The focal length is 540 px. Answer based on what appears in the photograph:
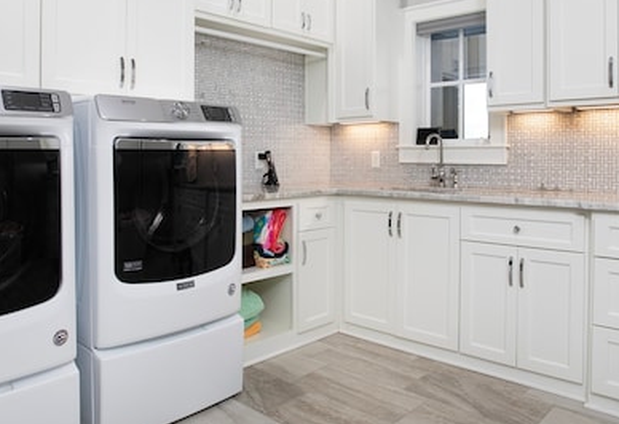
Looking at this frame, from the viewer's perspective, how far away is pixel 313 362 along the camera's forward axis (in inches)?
121

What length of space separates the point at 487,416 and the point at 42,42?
96.8 inches

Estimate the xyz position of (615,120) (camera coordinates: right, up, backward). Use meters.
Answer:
(1.62, 0.49, -2.79)

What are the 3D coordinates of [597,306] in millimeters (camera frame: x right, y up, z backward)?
(1296, -423, -2426)

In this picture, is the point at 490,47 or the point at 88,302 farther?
the point at 490,47

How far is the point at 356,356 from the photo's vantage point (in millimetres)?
3158

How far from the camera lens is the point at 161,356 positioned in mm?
2294

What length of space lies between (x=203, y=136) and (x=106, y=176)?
47cm

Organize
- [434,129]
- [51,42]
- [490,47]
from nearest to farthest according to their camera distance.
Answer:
[51,42]
[490,47]
[434,129]

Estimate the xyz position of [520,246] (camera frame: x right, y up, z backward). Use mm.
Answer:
(1051, -167, -2671)

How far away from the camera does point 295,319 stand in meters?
3.28

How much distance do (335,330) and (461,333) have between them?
91 centimetres

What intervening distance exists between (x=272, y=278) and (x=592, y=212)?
1.86 meters

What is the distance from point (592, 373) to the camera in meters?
2.46

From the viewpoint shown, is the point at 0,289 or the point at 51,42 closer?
the point at 0,289

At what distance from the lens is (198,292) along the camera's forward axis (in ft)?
7.89

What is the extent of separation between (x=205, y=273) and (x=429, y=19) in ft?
7.49

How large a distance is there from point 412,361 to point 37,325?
1.94 meters

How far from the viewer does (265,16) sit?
10.6 feet

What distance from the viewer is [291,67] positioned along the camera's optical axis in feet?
12.6

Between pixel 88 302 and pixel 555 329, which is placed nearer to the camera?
pixel 88 302

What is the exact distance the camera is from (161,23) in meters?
2.56

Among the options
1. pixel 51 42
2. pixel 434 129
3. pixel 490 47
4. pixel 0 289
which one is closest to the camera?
pixel 0 289
